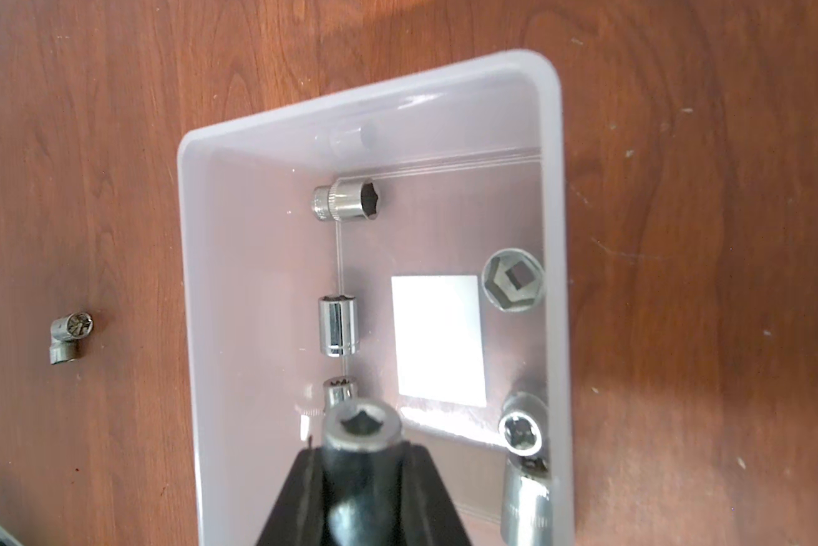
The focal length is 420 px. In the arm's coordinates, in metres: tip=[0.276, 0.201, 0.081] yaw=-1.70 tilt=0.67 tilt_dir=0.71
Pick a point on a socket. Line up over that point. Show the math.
Socket: pixel (362, 429)
Where the gripper would land: (466, 375)
Gap right in the image ≈ 0.006 m, after correcting for the viewing angle (in raw pixels, the point is left of the landing spot)
Gap up in the image ≈ 0.016 m, after correcting for the viewing angle (in raw pixels, the point is below the landing spot)
Image right, in the arm's axes = (cos(yaw), sin(yaw)) = (cos(-1.70), sin(-1.70)) = (-0.129, -0.992)
Image up, in the arm's axes = (-sin(yaw), cos(yaw)) = (0.992, -0.129)
Move = gap right · image right + gap up · image up = 0.006 · (-0.129, -0.992) + 0.016 · (0.992, -0.129) = (0.015, -0.008) m
Goal = tip + move = (0.276, 0.201) + (0.015, -0.008) = (0.291, 0.193) m
Distance to move = √(0.015² + (-0.008)²) = 0.017 m
Lined up before the move (within 0.02 m)? 0.017 < 0.02, so yes
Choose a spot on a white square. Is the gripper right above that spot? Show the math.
White square: pixel (440, 343)
Where the gripper would land: (466, 375)
Gap right in the image ≈ -0.010 m
Gap up in the image ≈ 0.010 m
Image right, in the arm's axes = (cos(yaw), sin(yaw)) = (cos(-1.70), sin(-1.70)) = (-0.129, -0.992)
Image up, in the arm's axes = (-sin(yaw), cos(yaw)) = (0.992, -0.129)
Move = gap right · image right + gap up · image up = -0.010 · (-0.129, -0.992) + 0.010 · (0.992, -0.129) = (0.011, 0.009) m
Goal = tip + move = (0.276, 0.201) + (0.011, 0.009) = (0.287, 0.210) m
Distance to move = √(0.011² + 0.009²) = 0.014 m
Lined up (within 0.02 m)? 0.014 < 0.02, so yes
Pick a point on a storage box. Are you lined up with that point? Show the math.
Storage box: pixel (240, 268)
Where the gripper would land: (466, 375)
Gap right in the image ≈ -0.064 m
Gap up in the image ≈ 0.037 m
Image right, in the arm's axes = (cos(yaw), sin(yaw)) = (cos(-1.70), sin(-1.70)) = (-0.129, -0.992)
Image up, in the arm's axes = (-sin(yaw), cos(yaw)) = (0.992, -0.129)
Move = gap right · image right + gap up · image up = -0.064 · (-0.129, -0.992) + 0.037 · (0.992, -0.129) = (0.045, 0.059) m
Goal = tip + move = (0.276, 0.201) + (0.045, 0.059) = (0.321, 0.260) m
Distance to move = √(0.045² + 0.059²) = 0.074 m
Lined up (within 0.02 m)? 0.074 ≥ 0.02, so no
